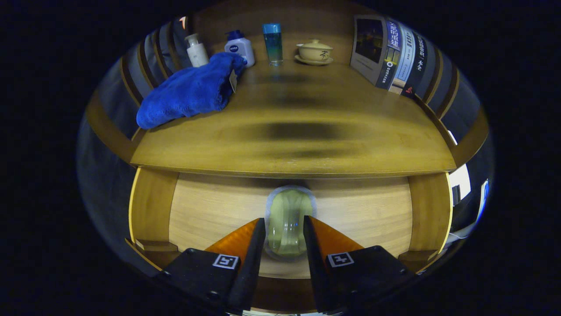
How far is the spot at (289,166) located from the spot at (275,241)? Answer in m. Use a full sentence.
distance from the spot at (289,166) to the spot at (275,241) is roughly 0.118 m

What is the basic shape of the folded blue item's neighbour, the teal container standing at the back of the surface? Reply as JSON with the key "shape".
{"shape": "cylinder"}

How far apart, point to point, are the open drawer at pixel (210,215) and the spot at (255,235)? Answer in m. Use a full sentence.
The spot at (255,235) lies at a distance from the open drawer at pixel (210,215) of about 0.149 m.

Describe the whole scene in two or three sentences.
A wide-angle view looks over a wooden surface with an open compartment below it, where two gripper fingers with black-and-white markers reach in around a clear rounded object. On the surface are a bright blue cloth, a few bottles and containers, a small lidded pot on a saucer, and some books or boxes standing at the right. The edges of the view fade into black.

Does the spot at (211,235) appear closer to the camera than the spot at (313,220) in this picture?
no

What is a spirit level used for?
It is used to check whether a surface is perfectly horizontal or vertical.

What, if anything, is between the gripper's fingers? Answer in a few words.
A clear, pale greenish rounded object

